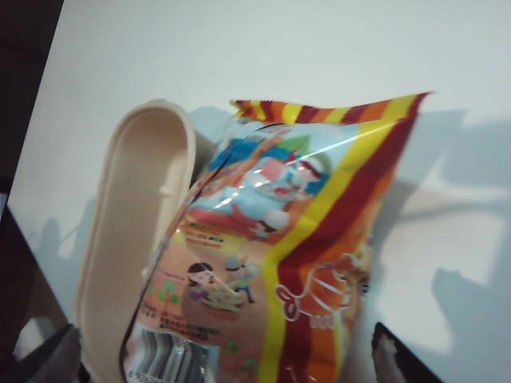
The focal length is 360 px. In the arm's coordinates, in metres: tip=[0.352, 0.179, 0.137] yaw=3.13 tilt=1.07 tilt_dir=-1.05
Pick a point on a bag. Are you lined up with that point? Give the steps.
Bag: at (295, 255)
Where the gripper would land if lowered straight down: (346, 326)
Gap right in the picture: about -0.004 m
Gap up in the picture: about 0.024 m
Picture right, in the arm's axes = (cos(yaw), sin(yaw)) = (cos(3.13), sin(3.13)) = (-1.000, 0.012)
Picture up, in the arm's axes = (-sin(yaw), cos(yaw)) = (-0.012, -1.000)
Move = gap right * picture right + gap up * picture up = -0.004 * (-1.000, 0.012) + 0.024 * (-0.012, -1.000) = (0.004, -0.024) m
Goal = tip + move = (0.352, 0.179) + (0.004, -0.024) = (0.356, 0.155) m
Length of the move = sqrt(0.004^2 + (-0.024)^2) = 0.024 m
Lined up (within 0.02 m)? 0.024 >= 0.02, so no
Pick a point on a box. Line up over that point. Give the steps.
Box: at (132, 240)
Where the gripper would land if lowered straight down: (346, 326)
Gap right in the picture: about -0.194 m
Gap up in the picture: about 0.054 m
Picture right, in the arm's axes = (cos(yaw), sin(yaw)) = (cos(3.13), sin(3.13)) = (-1.000, 0.012)
Picture up, in the arm's axes = (-sin(yaw), cos(yaw)) = (-0.012, -1.000)
Move = gap right * picture right + gap up * picture up = -0.194 * (-1.000, 0.012) + 0.054 * (-0.012, -1.000) = (0.193, -0.056) m
Goal = tip + move = (0.352, 0.179) + (0.193, -0.056) = (0.545, 0.123) m
Length of the move = sqrt(0.193^2 + (-0.056)^2) = 0.201 m
Lined up before the move (within 0.02 m)? 0.201 >= 0.02, so no
